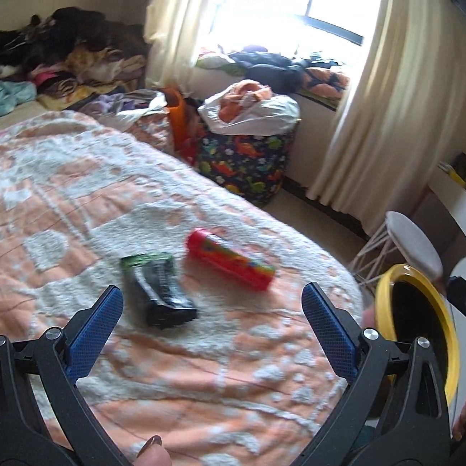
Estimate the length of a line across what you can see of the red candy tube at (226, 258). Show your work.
Actual span ≈ 9.2 cm
Opposite edges: (187, 237), (271, 282)
Span in the image = sqrt((271 - 187)^2 + (282 - 237)^2) = 95 px
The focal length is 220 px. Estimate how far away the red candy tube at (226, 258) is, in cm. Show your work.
Distance from the camera = focal length * actual span / span in the image = 220 * 9.2 / 95 = 21.3 cm
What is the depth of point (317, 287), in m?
0.098
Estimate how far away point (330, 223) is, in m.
1.264
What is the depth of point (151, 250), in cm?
21.9
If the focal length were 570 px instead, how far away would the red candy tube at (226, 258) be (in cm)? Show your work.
Distance from the camera = focal length * actual span / span in the image = 570 * 9.2 / 95 = 55.2 cm
